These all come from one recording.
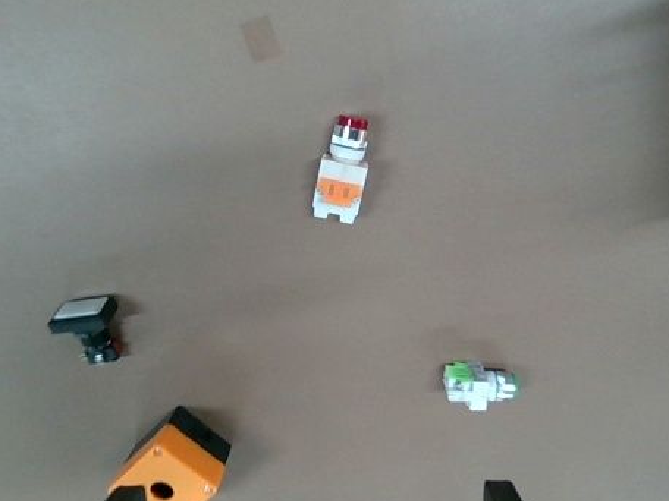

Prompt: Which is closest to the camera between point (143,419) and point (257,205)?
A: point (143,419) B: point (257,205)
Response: B: point (257,205)

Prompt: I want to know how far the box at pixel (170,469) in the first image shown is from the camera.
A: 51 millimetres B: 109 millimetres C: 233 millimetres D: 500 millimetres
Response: D: 500 millimetres

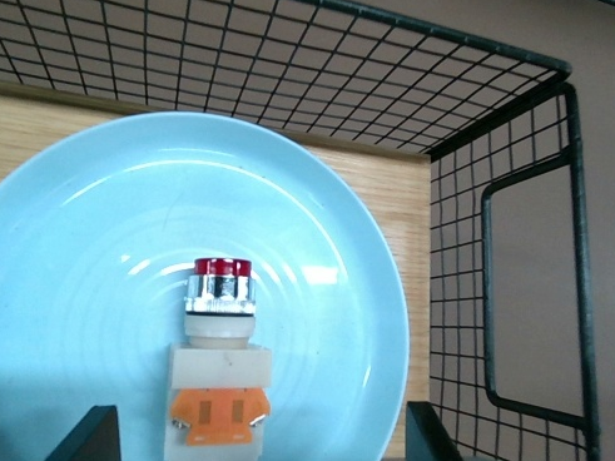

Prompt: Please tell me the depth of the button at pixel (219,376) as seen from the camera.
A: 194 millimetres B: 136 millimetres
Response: A: 194 millimetres

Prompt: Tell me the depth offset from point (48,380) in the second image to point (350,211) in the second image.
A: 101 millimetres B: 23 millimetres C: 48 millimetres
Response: C: 48 millimetres

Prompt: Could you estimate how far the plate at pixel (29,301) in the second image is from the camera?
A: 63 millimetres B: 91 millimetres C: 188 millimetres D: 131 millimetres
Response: C: 188 millimetres

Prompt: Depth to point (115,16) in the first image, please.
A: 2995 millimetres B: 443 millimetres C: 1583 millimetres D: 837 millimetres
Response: B: 443 millimetres

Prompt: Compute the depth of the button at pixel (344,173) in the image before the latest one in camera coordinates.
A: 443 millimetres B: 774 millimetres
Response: A: 443 millimetres

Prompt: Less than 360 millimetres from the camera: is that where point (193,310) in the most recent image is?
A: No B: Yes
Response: B: Yes

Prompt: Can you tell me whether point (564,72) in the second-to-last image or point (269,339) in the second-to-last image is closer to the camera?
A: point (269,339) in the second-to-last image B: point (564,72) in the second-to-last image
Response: B: point (564,72) in the second-to-last image

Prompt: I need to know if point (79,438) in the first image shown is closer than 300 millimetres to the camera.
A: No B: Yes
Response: A: No

